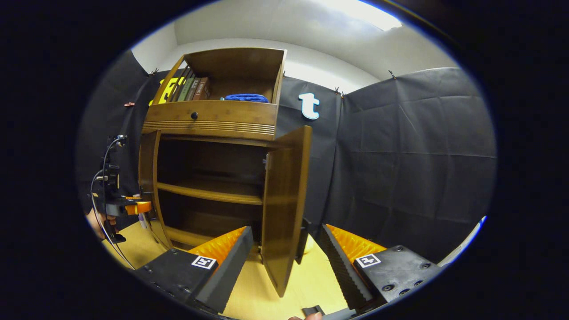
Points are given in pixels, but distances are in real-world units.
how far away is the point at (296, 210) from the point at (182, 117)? Best guess: 50.3 centimeters.
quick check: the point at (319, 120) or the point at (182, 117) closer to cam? The nearer one is the point at (182, 117).
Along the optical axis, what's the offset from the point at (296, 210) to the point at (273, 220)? The point at (273, 220) sits 13.3 centimeters further back.
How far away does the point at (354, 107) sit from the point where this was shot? Roughly 103.9 centimeters from the viewpoint.
